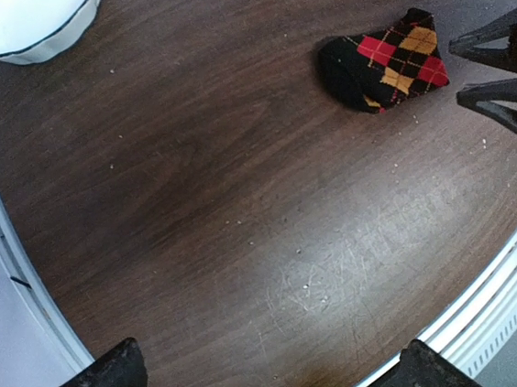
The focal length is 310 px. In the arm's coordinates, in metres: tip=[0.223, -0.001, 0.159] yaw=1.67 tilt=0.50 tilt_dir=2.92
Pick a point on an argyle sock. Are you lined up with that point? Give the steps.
Argyle sock: pixel (376, 69)
Going straight down, the gripper lands at: (240, 275)
Offset right in the picture: about 0.121 m
Offset up in the picture: about 0.184 m
Picture right, in the arm's axes = (cos(yaw), sin(yaw)) = (cos(1.67), sin(1.67)) = (-0.099, 0.995)
Picture up, in the arm's axes = (-sin(yaw), cos(yaw)) = (-0.995, -0.099)
Move = offset right * picture right + offset up * picture up = 0.121 * (-0.099, 0.995) + 0.184 * (-0.995, -0.099) = (-0.195, 0.102) m
New position = tip + move = (0.223, -0.001) + (-0.195, 0.102) = (0.028, 0.101) m
Distance to move = sqrt((-0.195)^2 + 0.102^2) = 0.220 m
Lined up (within 0.02 m)? 0.220 >= 0.02, so no
